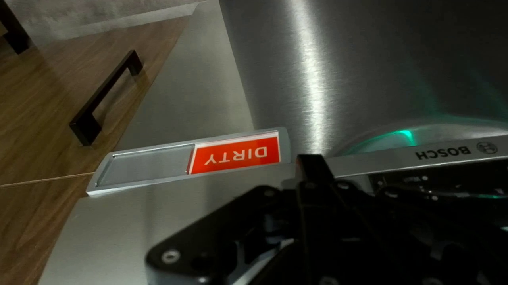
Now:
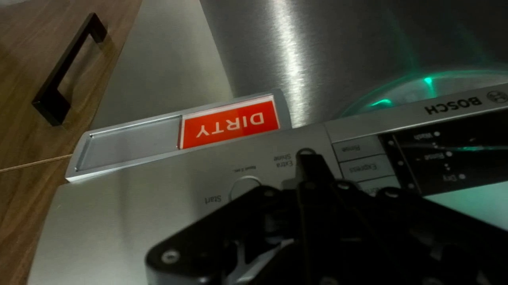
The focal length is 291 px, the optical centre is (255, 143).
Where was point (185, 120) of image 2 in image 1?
[197, 148]
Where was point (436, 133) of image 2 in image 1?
[424, 177]
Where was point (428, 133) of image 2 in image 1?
[416, 177]
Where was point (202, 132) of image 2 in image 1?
[210, 160]
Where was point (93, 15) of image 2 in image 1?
[133, 52]
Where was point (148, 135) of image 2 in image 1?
[163, 160]
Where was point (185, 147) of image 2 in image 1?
[193, 172]
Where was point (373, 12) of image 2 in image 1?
[381, 63]
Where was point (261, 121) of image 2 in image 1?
[264, 154]
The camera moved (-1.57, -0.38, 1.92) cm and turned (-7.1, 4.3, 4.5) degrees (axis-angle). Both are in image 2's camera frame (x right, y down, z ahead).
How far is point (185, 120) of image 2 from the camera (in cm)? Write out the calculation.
In image 1: (197, 148)
Lens distortion: small
Corrected for the turn = (197, 148) rotated by (7.1, -4.3, -4.5) degrees = (173, 117)
Shift in x = 173 - 185 = -12 px
Pixels from centre = 173 - 255 = -82 px
Depth = (focal length · move right - pixels from centre · move ahead) / shift = (291 · (-1.57) - (-82) · 1.92) / (-12) = (-456.87 - (-157.44)) / (-12) = -299.43 / (-12) = 25.0 cm
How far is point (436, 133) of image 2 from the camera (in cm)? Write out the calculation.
In image 1: (424, 177)
Lens distortion: small
Corrected for the turn = (424, 177) rotated by (7.1, -4.3, -4.5) degrees = (396, 128)
Shift in x = 396 - 436 = -40 px
Pixels from centre = 396 - 255 = 141 px
Depth = (focal length · move right - pixels from centre · move ahead) / shift = (291 · (-1.57) - 141 · 1.92) / (-40) = (-456.87 - 270.72) / (-40) = -727.59 / (-40) = 18.2 cm
